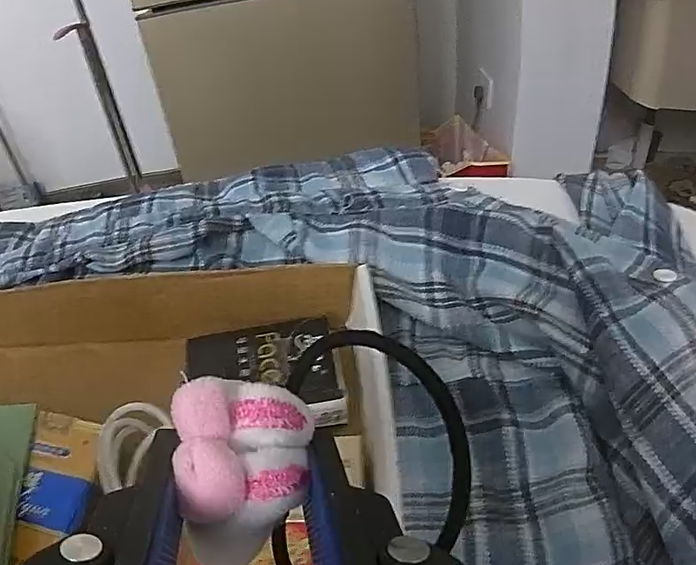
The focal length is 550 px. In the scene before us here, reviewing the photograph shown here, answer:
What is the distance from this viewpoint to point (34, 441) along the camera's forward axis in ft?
0.638

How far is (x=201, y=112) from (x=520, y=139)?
0.746m

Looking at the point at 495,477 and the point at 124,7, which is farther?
the point at 124,7

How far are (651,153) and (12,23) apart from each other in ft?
6.981

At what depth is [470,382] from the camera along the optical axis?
0.788 feet

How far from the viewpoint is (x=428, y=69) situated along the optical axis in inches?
61.46

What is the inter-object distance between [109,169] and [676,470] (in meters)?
1.782

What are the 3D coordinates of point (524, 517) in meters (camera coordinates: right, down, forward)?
(0.073, 0.090, 0.192)

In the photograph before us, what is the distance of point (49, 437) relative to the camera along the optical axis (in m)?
0.197

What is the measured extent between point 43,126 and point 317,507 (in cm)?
177.1

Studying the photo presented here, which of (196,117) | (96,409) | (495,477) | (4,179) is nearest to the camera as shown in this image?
(495,477)

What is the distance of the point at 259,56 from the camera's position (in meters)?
0.965

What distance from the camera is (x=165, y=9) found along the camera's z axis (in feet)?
2.885

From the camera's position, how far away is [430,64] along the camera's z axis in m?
1.550

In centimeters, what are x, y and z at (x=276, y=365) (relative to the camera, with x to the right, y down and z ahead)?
(-2.9, 3.5, 22.2)

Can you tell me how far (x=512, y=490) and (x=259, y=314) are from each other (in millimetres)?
140

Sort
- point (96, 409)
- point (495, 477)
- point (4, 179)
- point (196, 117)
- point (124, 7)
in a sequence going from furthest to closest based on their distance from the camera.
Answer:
point (4, 179), point (124, 7), point (196, 117), point (96, 409), point (495, 477)

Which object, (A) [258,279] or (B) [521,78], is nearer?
(A) [258,279]

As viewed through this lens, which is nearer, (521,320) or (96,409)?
(96,409)

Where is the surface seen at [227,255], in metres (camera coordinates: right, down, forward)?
(-0.069, -0.016, 0.305)

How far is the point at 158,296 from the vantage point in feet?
0.801

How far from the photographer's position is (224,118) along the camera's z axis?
1.047 metres

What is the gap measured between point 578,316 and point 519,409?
0.049 meters
